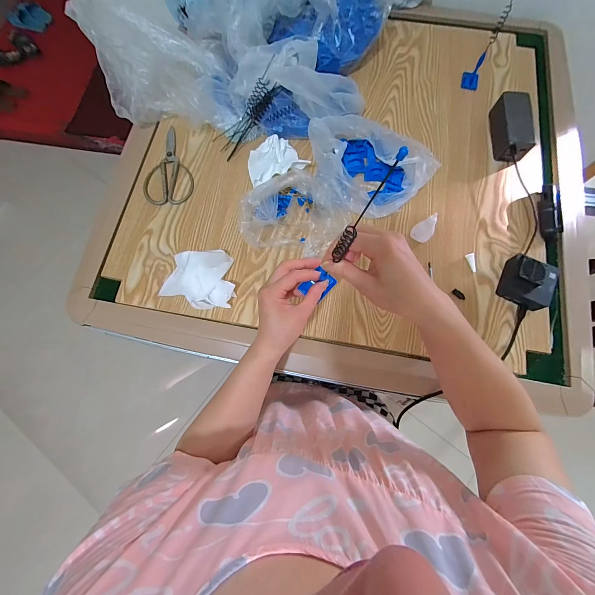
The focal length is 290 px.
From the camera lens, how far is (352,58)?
0.622 m

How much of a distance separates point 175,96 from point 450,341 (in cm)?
62.3

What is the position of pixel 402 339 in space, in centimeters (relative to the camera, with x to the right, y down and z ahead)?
(17.9, 7.1, 50.3)

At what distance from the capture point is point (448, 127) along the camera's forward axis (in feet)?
2.057

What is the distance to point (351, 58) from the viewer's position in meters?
0.620

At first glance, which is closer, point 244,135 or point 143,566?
point 143,566

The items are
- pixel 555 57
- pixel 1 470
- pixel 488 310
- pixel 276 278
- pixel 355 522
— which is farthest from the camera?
pixel 1 470

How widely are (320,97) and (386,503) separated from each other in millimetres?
608

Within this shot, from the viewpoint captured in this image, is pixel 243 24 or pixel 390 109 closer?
pixel 243 24

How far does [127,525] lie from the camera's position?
23.9 cm

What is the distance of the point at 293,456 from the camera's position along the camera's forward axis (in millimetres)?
317

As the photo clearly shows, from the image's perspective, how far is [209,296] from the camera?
0.510 m

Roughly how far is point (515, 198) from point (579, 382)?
13.64 inches

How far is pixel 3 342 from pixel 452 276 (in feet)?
6.122

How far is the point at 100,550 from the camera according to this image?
21.2cm

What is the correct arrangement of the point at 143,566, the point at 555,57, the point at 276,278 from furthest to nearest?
the point at 555,57, the point at 276,278, the point at 143,566

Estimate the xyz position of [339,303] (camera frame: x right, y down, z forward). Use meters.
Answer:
(0.074, 0.011, 0.520)

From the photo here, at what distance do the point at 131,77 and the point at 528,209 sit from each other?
78.1 centimetres

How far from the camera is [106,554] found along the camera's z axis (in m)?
0.204

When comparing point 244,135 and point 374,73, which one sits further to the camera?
point 374,73

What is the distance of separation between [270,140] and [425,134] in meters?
0.329

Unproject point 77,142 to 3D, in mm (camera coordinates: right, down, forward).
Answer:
(-1223, -860, 1636)

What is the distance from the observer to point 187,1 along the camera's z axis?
64.6 cm
